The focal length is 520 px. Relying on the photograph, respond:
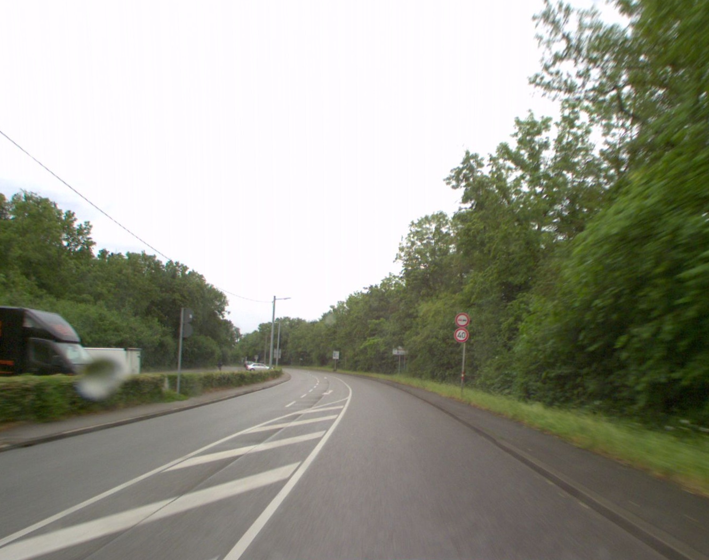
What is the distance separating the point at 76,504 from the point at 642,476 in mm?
6776

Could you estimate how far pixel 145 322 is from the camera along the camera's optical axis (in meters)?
70.1

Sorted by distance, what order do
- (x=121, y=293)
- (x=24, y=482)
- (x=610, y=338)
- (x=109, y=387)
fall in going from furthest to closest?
(x=121, y=293), (x=109, y=387), (x=610, y=338), (x=24, y=482)

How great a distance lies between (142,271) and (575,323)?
6677 centimetres

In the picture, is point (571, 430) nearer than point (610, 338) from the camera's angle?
Yes

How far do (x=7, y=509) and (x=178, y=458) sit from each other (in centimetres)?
313

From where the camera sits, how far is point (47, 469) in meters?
7.56

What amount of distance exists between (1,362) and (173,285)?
67.9m

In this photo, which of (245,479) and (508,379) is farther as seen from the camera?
(508,379)

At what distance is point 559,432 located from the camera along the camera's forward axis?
32.2ft

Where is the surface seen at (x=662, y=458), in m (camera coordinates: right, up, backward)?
(4.01, -2.27, -6.22)

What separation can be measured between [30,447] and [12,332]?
899cm

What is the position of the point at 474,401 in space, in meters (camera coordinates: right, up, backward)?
(4.43, -4.41, -18.31)

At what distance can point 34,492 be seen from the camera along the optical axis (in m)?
6.19

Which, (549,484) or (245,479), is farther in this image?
(245,479)

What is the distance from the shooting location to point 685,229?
8.42 meters

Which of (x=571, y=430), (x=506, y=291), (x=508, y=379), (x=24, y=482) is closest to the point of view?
(x=24, y=482)

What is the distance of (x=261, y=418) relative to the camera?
15179 millimetres

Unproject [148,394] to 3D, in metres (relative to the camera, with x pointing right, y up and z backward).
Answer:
(-7.38, -4.15, -18.72)

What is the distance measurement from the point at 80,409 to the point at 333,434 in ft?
25.6

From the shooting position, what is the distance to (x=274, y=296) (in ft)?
192

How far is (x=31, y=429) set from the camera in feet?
37.0

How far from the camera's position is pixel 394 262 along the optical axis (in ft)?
177
